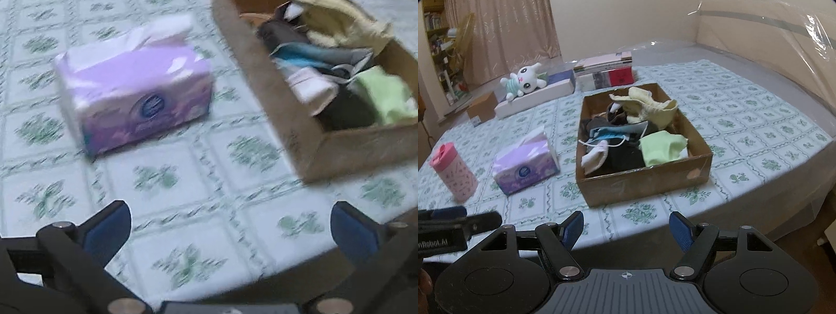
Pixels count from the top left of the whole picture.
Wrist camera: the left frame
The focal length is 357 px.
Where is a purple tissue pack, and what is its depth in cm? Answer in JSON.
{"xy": [137, 95], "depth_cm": 29.1}
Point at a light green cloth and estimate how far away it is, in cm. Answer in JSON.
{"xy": [384, 95], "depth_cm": 36.9}
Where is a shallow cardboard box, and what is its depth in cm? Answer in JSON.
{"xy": [380, 147], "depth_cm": 32.2}
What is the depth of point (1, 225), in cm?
23.8
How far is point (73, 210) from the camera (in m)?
0.26
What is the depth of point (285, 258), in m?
0.26
